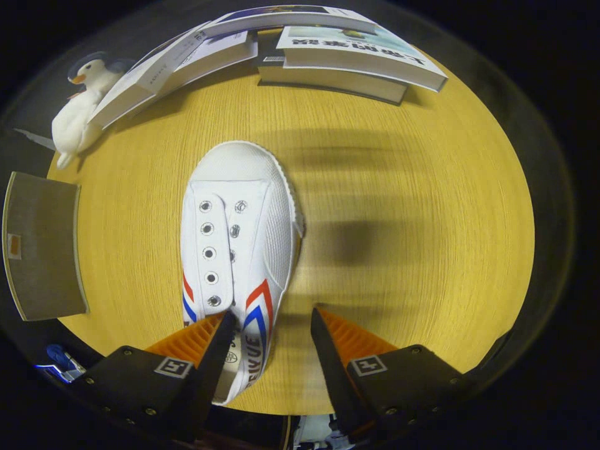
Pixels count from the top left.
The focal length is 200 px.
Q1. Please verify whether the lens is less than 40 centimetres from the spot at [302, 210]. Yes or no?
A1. yes

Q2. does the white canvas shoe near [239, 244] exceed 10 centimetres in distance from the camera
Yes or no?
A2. yes

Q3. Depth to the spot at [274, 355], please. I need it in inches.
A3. 6.8 inches

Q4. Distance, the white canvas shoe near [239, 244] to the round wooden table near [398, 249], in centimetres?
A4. 14.0 centimetres

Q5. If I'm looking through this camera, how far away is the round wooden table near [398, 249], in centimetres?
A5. 17.6 centimetres

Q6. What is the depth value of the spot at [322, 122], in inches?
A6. 7.4 inches

